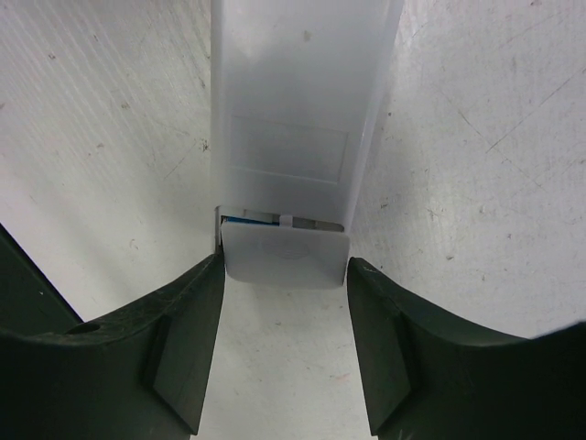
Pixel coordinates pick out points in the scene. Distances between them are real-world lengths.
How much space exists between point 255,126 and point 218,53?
0.080 feet

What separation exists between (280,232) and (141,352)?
75mm

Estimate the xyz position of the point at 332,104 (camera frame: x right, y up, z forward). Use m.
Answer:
(0.013, 0.036, 0.113)

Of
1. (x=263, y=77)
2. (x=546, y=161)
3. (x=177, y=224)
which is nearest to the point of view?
(x=263, y=77)

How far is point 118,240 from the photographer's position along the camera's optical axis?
0.552 ft

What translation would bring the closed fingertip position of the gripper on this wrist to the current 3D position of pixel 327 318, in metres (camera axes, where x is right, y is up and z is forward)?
(0.021, -0.031, 0.032)

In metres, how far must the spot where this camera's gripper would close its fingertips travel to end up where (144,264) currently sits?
0.073

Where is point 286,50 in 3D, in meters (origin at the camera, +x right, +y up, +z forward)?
(-0.001, 0.050, 0.106)

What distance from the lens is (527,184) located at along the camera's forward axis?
0.447ft

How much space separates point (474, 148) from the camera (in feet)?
0.431

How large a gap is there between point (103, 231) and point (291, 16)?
0.411 ft

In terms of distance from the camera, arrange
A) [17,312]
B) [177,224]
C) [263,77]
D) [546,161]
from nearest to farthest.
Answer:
[263,77]
[546,161]
[177,224]
[17,312]

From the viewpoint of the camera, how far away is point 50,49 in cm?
12.7

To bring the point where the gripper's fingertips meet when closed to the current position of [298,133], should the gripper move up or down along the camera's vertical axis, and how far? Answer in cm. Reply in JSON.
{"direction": "up", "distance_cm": 4.6}

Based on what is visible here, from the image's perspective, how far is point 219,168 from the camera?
5.01 inches

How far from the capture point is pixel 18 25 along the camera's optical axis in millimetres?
124

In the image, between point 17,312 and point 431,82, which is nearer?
point 431,82

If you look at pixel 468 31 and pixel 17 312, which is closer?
pixel 468 31

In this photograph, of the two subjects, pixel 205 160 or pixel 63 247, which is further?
pixel 63 247

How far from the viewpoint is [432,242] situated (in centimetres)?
15.3

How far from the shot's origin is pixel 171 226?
0.530ft

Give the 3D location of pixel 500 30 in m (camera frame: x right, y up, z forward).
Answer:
(0.066, 0.059, 0.112)

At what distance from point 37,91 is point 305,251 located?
0.390ft

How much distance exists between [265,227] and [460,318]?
74 mm

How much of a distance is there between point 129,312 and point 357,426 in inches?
7.66

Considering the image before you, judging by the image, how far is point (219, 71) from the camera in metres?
0.111

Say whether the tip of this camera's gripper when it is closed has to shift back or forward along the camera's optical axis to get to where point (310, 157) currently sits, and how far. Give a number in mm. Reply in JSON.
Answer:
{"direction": "back", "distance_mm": 28}
